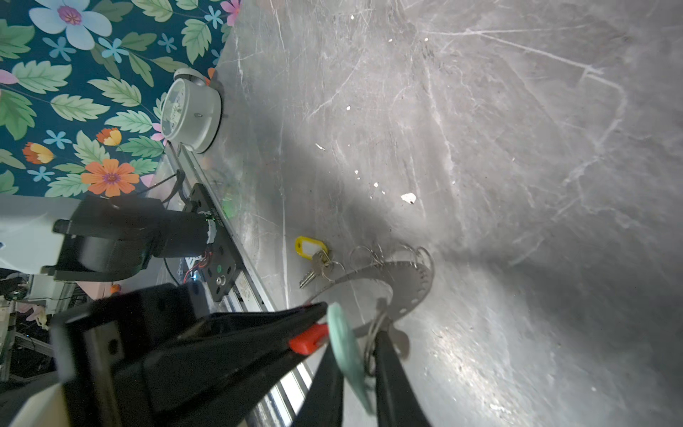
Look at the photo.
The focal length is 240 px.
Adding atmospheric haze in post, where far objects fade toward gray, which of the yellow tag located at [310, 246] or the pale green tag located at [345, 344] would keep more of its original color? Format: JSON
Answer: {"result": "the pale green tag"}
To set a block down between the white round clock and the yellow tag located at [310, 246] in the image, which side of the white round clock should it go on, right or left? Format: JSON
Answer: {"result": "right"}
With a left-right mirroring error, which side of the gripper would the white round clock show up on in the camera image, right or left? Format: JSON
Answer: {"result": "right"}
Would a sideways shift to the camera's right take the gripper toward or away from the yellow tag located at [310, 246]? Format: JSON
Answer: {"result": "away from"}
